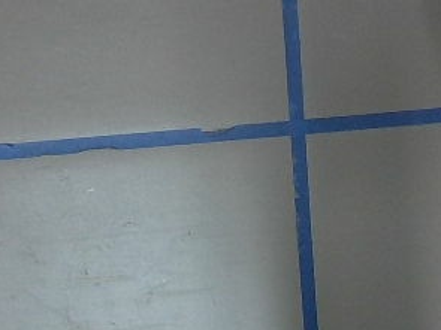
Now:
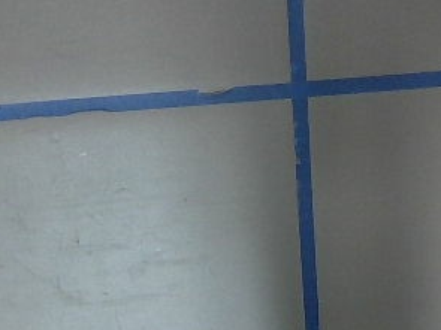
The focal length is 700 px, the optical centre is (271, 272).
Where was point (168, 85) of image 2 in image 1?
[172, 125]
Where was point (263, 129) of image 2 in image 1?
[264, 165]
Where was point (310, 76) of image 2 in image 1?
[307, 115]
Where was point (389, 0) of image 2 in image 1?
[382, 43]
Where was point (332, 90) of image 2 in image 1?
[329, 127]
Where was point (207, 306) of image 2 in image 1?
out of view
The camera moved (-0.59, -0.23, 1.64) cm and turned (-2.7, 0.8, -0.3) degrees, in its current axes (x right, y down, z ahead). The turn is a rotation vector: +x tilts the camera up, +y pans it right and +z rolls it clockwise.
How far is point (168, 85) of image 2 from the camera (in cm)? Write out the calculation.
Match in image 1: (172, 125)
Lens distortion: small
Without the rotation = (172, 125) rotated by (2.7, -0.8, 0.3) degrees = (162, 89)
Disparity in x = 162 - 168 = -6 px, too small to triangulate
Depth ≈ 43.7 cm
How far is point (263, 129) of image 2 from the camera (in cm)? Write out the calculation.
Match in image 1: (264, 165)
Lens distortion: small
Without the rotation = (264, 165) rotated by (2.7, -0.8, 0.3) degrees = (255, 131)
Disparity in x = 255 - 263 = -8 px, too small to triangulate
Depth ≈ 44.7 cm
